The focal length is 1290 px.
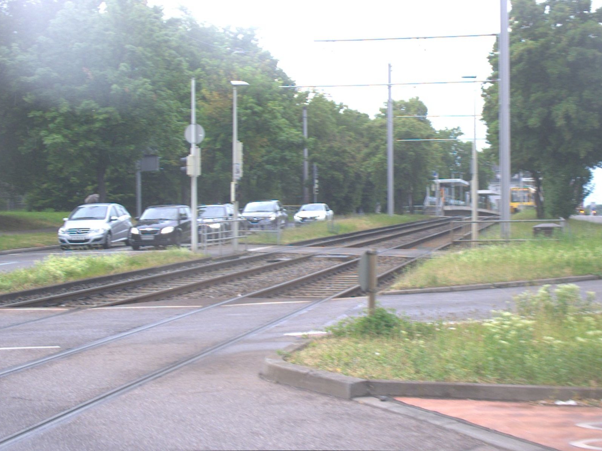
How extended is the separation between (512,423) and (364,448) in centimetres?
130

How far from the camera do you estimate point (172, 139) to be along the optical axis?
58.0 m

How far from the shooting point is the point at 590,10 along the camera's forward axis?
53.0 metres

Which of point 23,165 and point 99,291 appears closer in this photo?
point 99,291

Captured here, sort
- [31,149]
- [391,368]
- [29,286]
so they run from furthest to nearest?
[31,149] → [29,286] → [391,368]

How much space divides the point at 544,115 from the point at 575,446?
148 ft

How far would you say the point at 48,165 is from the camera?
58.1 meters

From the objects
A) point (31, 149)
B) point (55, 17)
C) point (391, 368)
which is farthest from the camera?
point (55, 17)

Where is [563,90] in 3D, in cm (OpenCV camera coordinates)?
(1055, -542, 5198)

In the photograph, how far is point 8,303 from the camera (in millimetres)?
21300

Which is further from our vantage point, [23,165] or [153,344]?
[23,165]

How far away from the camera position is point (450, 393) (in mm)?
9415

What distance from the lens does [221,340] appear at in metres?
14.9

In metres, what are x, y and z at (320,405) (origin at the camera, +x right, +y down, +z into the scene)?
(0.14, 1.36, 9.78)

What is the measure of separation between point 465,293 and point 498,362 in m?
11.5

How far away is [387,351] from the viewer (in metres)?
11.9

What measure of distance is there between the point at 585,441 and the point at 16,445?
3.65 m

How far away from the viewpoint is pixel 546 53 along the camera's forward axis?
5145 cm

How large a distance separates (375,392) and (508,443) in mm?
1724

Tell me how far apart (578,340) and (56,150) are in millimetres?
51692

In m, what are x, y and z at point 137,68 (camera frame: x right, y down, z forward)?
(-6.74, -6.44, 53.19)

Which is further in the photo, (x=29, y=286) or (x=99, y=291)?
(x=99, y=291)

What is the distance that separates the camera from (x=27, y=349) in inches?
555
